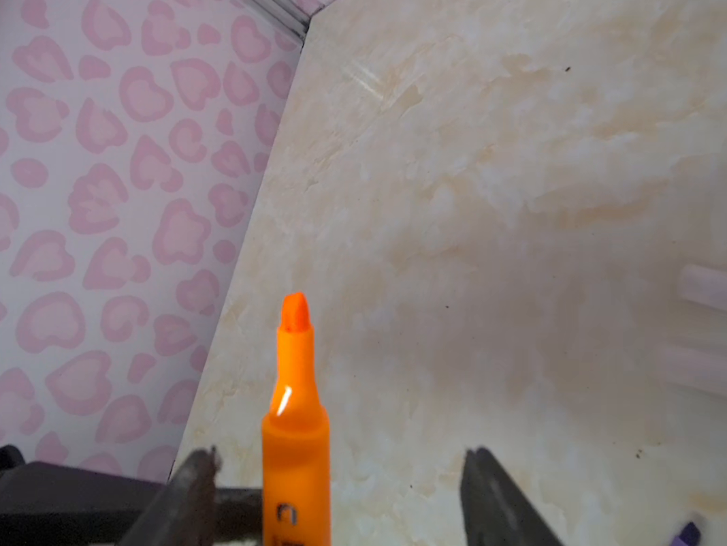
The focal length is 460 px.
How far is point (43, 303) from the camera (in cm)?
55.1
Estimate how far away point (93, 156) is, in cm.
59.1
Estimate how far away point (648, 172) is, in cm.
24.9
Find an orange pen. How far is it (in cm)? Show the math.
Location: (296, 424)
Edge pixels: (262, 446), (329, 445)
Span in pixels = √((329 - 262)² + (446 - 445)²) = 67 px
True span ≈ 1.4 cm
Depth = focal length · true span / span in pixels = 460 · 1.4 / 67 = 9.6 cm
